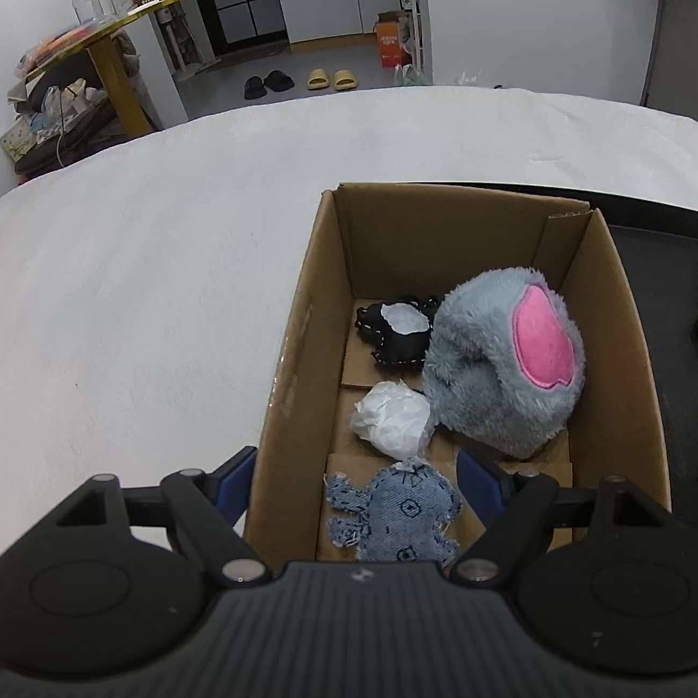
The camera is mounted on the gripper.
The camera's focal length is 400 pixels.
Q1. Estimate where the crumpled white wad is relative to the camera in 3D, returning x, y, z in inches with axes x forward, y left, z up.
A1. [7.2, -0.6, -1.0]

